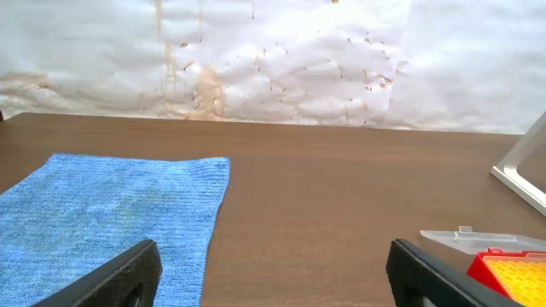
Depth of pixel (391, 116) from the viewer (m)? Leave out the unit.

0.613

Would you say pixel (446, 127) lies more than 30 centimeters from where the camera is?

yes

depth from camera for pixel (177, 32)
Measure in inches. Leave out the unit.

21.3

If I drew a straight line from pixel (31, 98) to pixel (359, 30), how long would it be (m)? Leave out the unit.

0.711

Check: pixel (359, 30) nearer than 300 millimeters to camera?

no

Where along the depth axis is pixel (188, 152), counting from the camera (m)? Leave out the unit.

0.492

